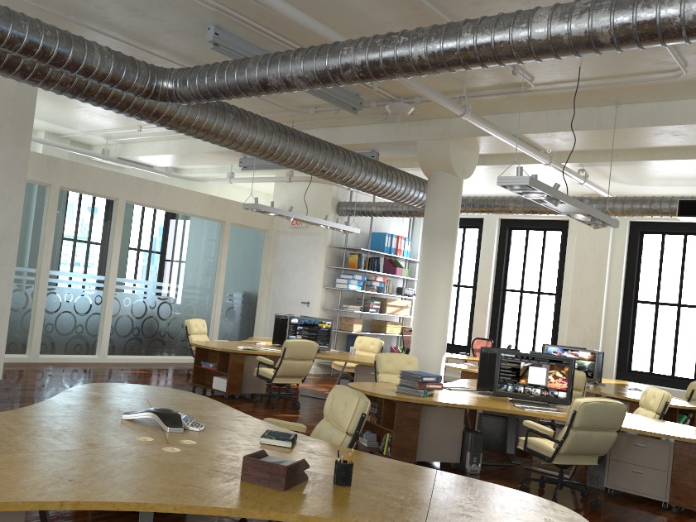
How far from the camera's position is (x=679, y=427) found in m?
8.22

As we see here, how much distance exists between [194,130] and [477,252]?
444 inches

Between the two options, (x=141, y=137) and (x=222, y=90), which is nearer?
(x=222, y=90)

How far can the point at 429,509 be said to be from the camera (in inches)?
137

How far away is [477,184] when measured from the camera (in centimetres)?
1654

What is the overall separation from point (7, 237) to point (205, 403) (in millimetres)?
5567

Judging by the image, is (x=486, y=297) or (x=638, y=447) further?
(x=486, y=297)

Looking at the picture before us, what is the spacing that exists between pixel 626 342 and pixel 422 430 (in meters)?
9.79

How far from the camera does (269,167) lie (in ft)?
44.2

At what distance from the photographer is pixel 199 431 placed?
4.43 m

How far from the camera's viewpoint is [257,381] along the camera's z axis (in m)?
11.2

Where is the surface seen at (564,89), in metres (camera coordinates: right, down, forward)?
(2.53, -2.05, 9.34)

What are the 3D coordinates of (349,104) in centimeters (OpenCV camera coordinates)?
(1, -209, 995)

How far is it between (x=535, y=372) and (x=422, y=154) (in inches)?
160

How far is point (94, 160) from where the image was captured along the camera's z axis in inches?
621

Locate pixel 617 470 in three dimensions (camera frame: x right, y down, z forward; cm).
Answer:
(264, 209, 792)

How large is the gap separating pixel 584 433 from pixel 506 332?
16.9 m

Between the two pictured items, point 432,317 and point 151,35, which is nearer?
point 151,35

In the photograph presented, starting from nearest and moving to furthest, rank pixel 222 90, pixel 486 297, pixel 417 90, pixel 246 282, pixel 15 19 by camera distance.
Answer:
1. pixel 15 19
2. pixel 222 90
3. pixel 417 90
4. pixel 246 282
5. pixel 486 297

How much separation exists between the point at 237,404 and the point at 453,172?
4.65 metres

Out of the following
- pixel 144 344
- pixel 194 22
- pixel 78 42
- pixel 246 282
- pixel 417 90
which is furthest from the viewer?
pixel 246 282

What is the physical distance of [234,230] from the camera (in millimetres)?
15812

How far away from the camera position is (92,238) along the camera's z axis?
12626 mm
